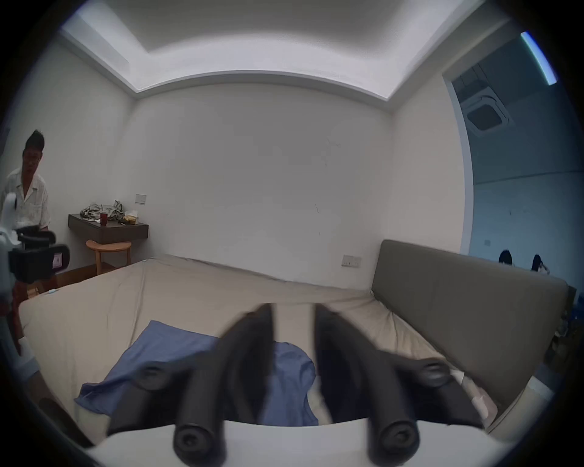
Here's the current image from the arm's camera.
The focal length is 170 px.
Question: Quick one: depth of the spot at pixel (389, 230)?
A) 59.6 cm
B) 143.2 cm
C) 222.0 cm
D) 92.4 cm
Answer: B)

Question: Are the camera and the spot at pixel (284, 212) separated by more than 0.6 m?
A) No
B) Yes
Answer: B)

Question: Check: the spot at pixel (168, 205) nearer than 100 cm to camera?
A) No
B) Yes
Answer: A)

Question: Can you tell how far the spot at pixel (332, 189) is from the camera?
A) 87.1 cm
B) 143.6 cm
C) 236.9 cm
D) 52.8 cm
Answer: B)

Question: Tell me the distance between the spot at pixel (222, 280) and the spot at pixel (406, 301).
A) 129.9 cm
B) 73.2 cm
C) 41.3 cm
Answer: A)

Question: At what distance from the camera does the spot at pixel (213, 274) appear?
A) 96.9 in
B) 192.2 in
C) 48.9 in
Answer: C)

